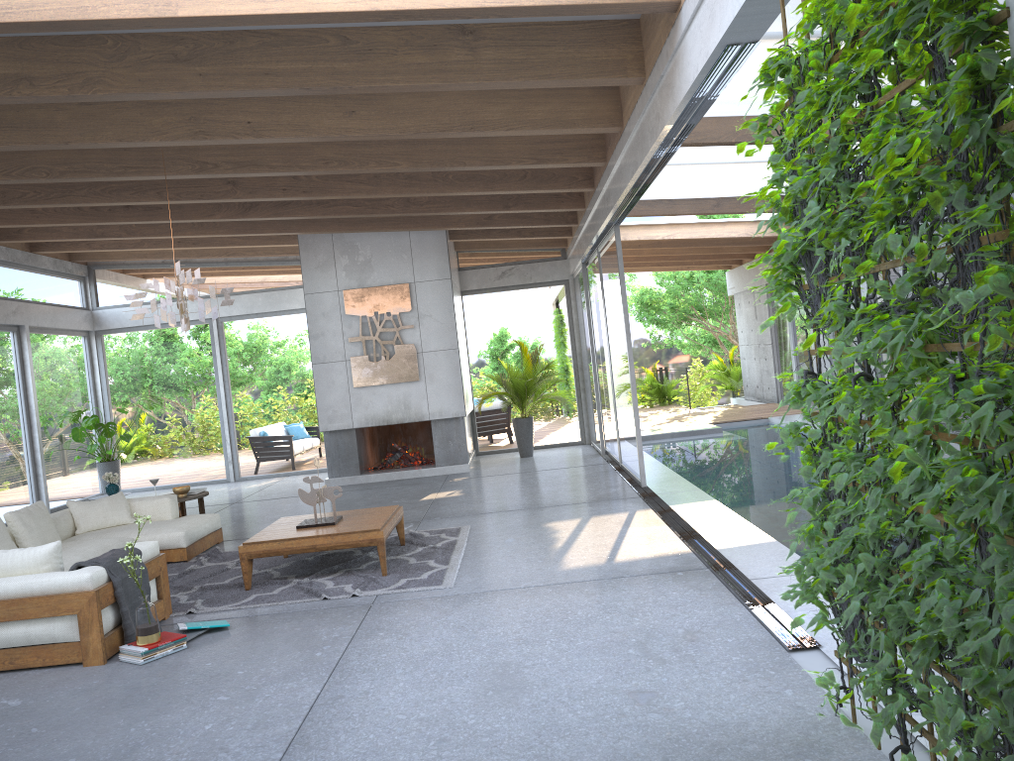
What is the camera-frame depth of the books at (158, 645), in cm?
498.6
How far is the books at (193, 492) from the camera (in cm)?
917.3
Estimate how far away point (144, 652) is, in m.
4.971
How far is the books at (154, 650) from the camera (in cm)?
499.2
